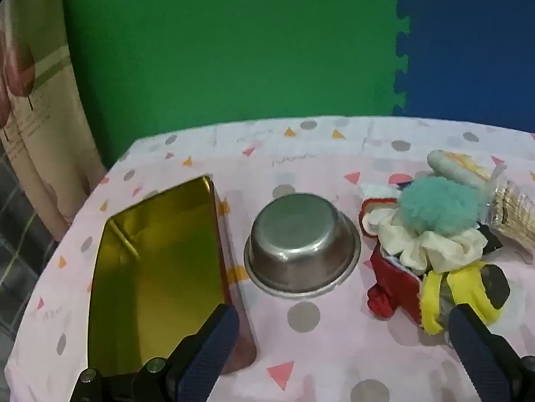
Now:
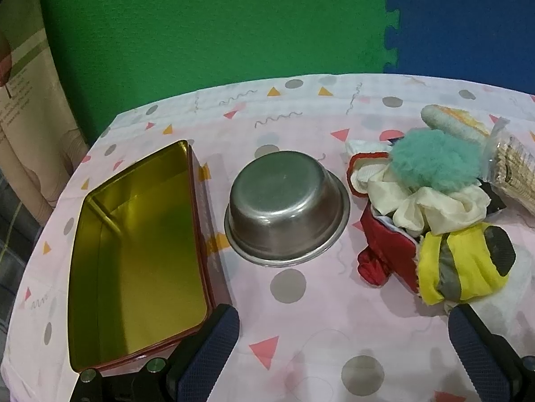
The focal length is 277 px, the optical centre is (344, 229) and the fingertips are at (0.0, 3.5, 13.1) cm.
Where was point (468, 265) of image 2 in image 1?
[465, 300]
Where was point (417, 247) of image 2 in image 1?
[420, 284]
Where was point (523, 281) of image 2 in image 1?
[516, 314]
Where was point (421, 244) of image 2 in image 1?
[424, 281]
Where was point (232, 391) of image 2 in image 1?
out of view
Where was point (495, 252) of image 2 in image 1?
[490, 288]
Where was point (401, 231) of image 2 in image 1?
[407, 270]
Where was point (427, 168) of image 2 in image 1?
[431, 213]
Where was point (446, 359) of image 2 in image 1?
[445, 382]
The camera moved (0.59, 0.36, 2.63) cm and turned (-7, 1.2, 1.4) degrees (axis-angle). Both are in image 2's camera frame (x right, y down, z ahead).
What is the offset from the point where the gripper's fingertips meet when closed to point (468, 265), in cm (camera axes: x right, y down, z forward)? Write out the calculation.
In image 1: (465, 300)
Lens distortion: too large to triangulate
Depth by eye ≈ 16.6 cm
Right of the camera ≈ 8.1 cm
Down from the camera ≈ 2.3 cm
Offset = (right, down, depth) − fingertips = (8.1, 2.3, 16.6) − (0.0, 3.5, 13.1) = (8.1, -1.2, 3.5) cm
Between the fingers? no
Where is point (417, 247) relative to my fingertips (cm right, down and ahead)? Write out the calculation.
In image 1: (420, 284)
Lens distortion: small
With the camera's turn undone = (420, 284) rotated by (7, -1.2, -1.4) degrees = (414, 248)
Parallax in x = 414 − 417 = -3 px, too small to triangulate
Depth by eye ≈ 18.6 cm
Right of the camera ≈ 5.1 cm
Down from the camera ≈ 1.2 cm
Offset = (right, down, depth) − fingertips = (5.1, 1.2, 18.6) − (0.0, 3.5, 13.1) = (5.1, -2.3, 5.5) cm
Between the fingers? no
